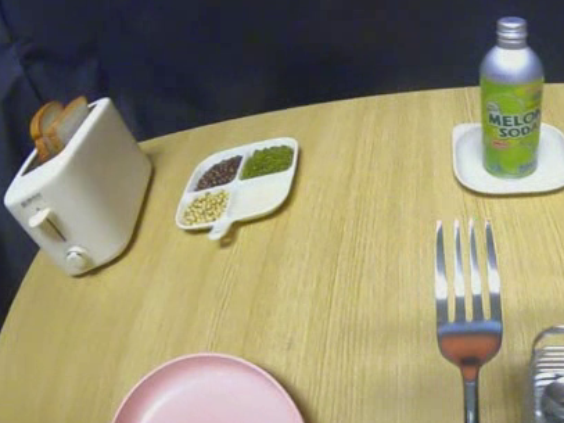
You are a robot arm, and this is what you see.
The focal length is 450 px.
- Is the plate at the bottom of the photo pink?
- Yes, it's pink.
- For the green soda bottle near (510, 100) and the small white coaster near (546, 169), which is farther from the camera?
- the small white coaster
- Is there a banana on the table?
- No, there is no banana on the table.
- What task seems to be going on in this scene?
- Items for a meal seem to be getting arranged or handled on a table, possibly with a fork.
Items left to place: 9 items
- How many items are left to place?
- There are 9 items left to place.
